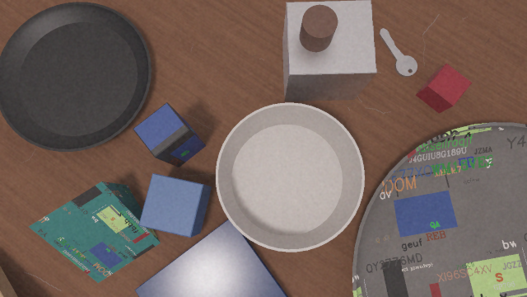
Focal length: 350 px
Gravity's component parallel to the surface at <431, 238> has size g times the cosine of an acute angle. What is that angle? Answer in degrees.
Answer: approx. 90°
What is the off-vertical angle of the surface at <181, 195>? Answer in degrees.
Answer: approx. 90°
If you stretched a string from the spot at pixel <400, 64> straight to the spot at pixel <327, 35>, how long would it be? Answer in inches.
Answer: approx. 4.7 inches
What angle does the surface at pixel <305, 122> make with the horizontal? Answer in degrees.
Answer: approx. 80°
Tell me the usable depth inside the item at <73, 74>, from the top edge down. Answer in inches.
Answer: approx. 0.3 inches
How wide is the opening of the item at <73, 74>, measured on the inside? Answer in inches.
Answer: approx. 5.4 inches
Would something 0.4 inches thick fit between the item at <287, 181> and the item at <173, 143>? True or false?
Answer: true
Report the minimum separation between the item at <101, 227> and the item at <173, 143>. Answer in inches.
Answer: approx. 1.8 inches
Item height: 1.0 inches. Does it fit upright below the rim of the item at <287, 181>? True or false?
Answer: true
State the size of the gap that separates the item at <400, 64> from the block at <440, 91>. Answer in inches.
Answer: approx. 0.5 inches
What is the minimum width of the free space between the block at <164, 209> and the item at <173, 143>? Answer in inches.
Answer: approx. 0.4 inches
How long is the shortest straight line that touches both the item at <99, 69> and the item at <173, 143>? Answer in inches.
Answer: approx. 1.2 inches
